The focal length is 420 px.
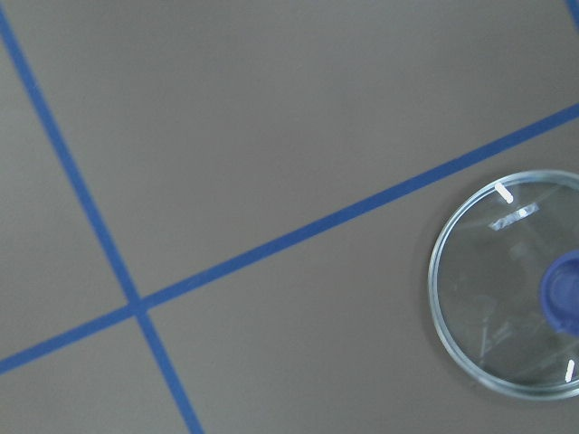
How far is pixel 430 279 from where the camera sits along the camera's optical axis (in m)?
0.326

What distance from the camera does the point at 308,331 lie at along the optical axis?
1.069 ft

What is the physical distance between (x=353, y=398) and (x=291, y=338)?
6.7cm

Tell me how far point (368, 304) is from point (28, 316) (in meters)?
0.261

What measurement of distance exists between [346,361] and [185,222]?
164 mm

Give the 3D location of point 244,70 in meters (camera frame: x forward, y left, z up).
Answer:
(0.320, 0.034, 0.113)

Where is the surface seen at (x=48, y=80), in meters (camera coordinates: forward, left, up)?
(0.317, 0.183, 0.105)

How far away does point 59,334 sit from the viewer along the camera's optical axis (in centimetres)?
32.1

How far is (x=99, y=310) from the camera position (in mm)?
321

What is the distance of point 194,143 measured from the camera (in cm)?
32.1

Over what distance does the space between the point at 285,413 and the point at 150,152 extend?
0.745ft

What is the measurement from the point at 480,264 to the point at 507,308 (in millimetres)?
41

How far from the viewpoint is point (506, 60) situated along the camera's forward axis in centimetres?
32.3

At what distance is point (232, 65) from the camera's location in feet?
1.050

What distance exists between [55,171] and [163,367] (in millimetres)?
171

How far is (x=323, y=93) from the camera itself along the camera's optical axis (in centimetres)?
32.2

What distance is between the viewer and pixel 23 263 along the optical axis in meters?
0.319

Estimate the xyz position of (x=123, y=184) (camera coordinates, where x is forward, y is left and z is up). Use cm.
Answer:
(32.0, 12.6, 2.6)
